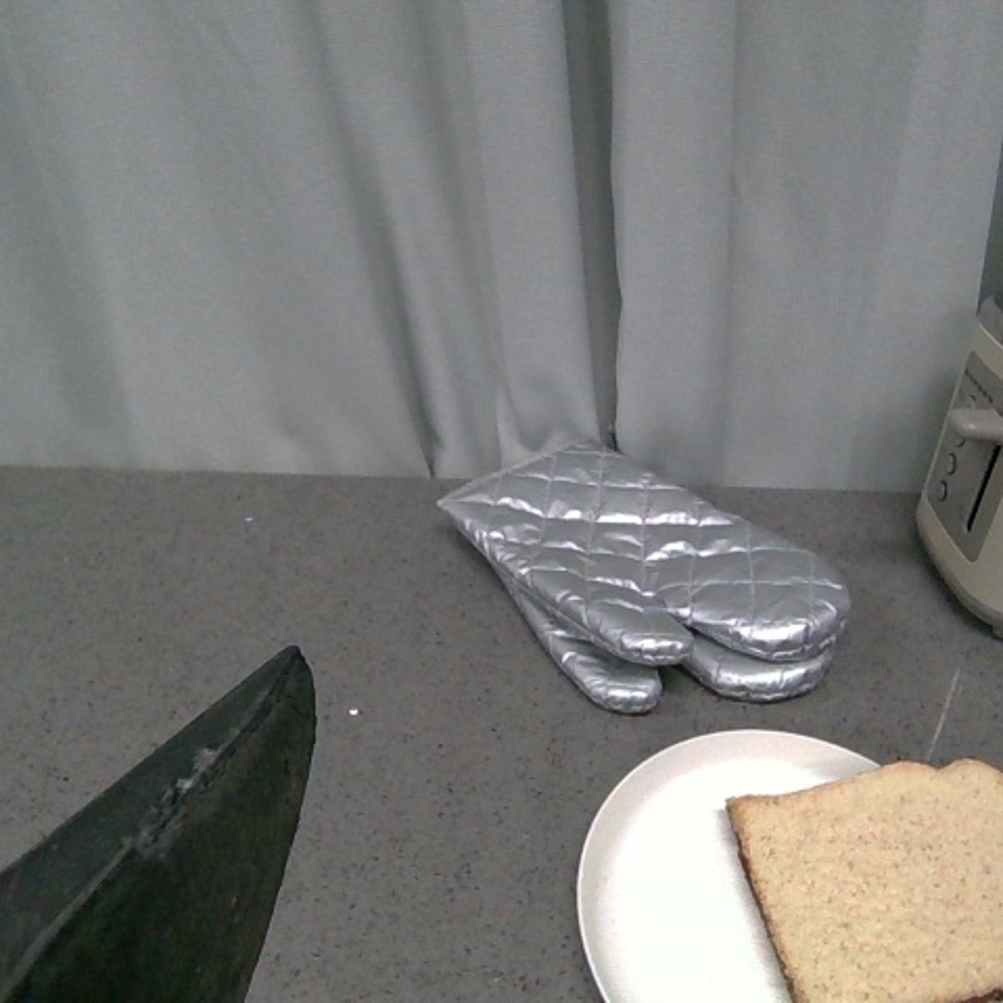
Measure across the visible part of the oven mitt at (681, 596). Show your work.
True span ≈ 28.0 cm
Opposite edges: (466, 485), (824, 670)
Apparent span = √((824 − 466)² + (670 − 485)²) = 403 px
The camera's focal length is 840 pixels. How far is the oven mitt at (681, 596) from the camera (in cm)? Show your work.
Depth = focal length × true span ÷ apparent span = 840 × 28.0 ÷ 403 = 58.4 cm
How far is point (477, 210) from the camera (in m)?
0.577
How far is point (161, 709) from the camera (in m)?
0.471
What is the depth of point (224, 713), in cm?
8.3
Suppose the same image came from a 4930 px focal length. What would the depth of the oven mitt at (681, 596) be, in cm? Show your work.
Depth = focal length × true span ÷ apparent span = 4930 × 28.0 ÷ 403 = 342.5 cm
